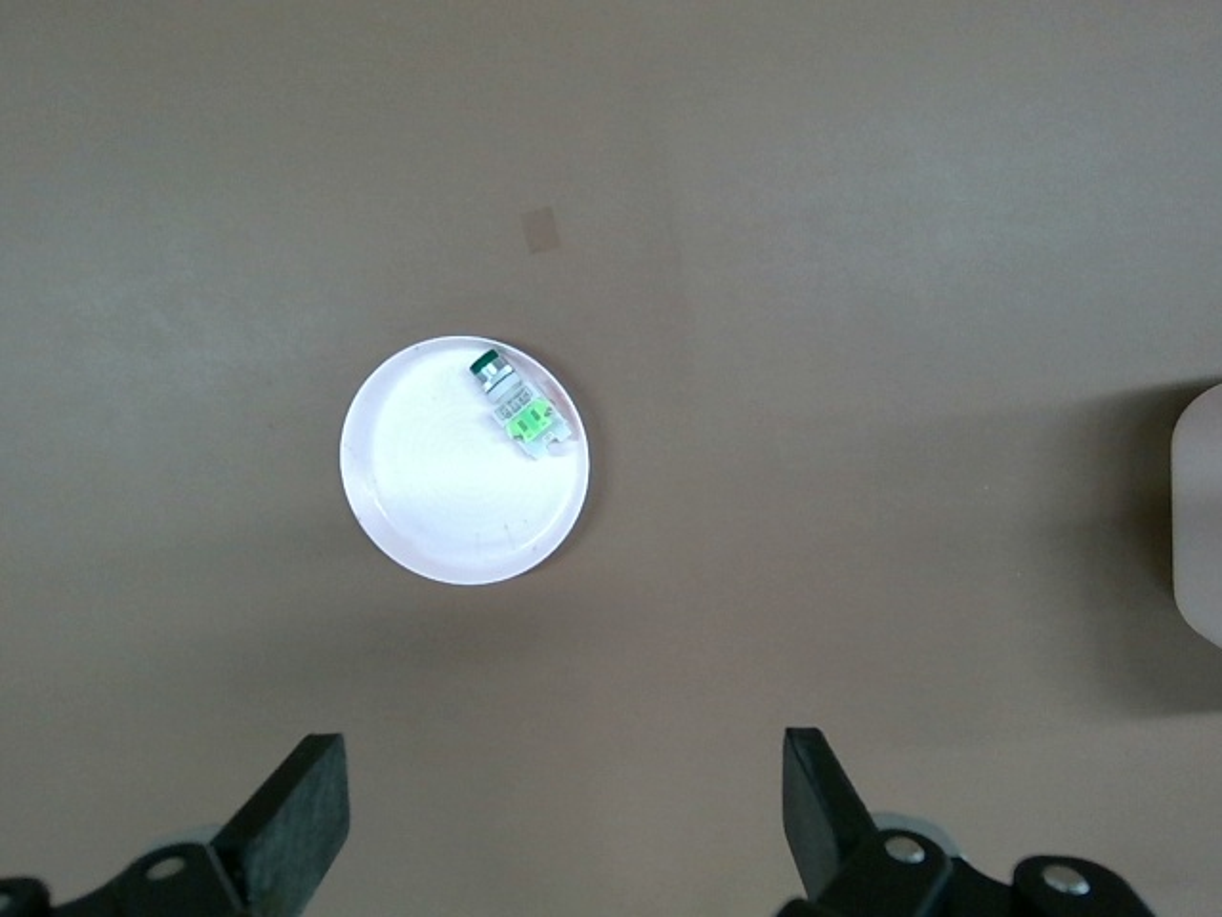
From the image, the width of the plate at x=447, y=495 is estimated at 185 millimetres.
